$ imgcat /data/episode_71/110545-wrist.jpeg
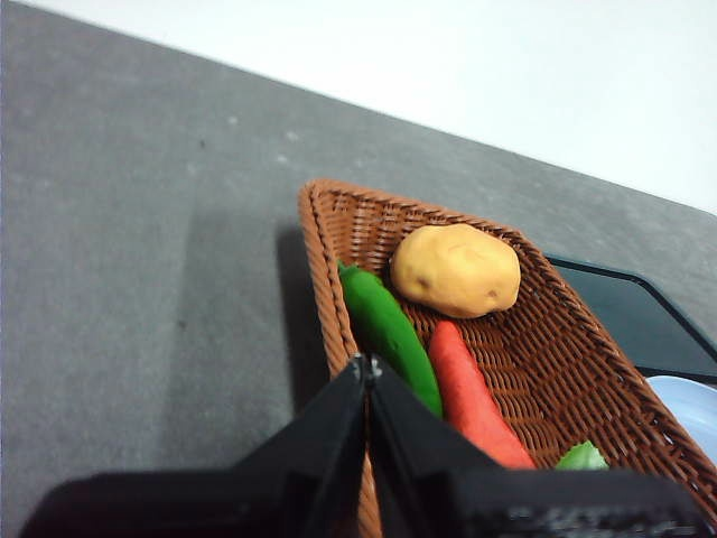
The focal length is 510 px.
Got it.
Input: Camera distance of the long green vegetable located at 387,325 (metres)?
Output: 0.287 meters
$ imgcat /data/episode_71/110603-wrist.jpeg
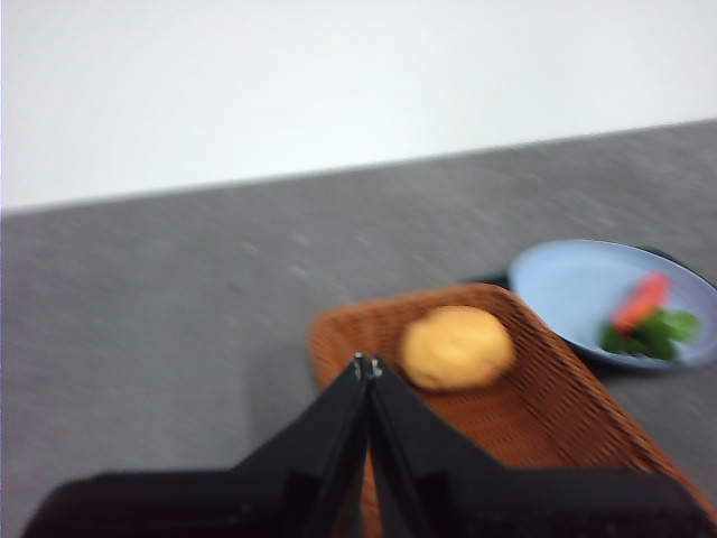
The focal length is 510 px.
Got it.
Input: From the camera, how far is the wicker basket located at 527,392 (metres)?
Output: 0.425 meters
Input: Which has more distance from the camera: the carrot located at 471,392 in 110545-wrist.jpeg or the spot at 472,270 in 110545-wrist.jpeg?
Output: the spot at 472,270 in 110545-wrist.jpeg
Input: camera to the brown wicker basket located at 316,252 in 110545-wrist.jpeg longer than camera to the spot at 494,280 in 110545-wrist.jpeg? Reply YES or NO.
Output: NO
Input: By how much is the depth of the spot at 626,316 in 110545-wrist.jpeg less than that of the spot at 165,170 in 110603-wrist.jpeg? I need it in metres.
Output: 0.265 meters
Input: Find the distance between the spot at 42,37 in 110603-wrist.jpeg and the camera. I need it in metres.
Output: 0.634 meters
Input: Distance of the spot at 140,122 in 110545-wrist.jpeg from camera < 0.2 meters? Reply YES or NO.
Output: NO
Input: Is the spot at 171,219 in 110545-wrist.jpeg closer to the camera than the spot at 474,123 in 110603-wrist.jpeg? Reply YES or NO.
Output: YES
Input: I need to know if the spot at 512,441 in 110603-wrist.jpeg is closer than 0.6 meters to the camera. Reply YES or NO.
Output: YES
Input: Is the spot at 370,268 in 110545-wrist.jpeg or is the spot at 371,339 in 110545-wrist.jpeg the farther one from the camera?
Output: the spot at 370,268 in 110545-wrist.jpeg
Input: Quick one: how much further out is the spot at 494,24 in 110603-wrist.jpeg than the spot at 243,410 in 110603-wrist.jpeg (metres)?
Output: 0.357 meters
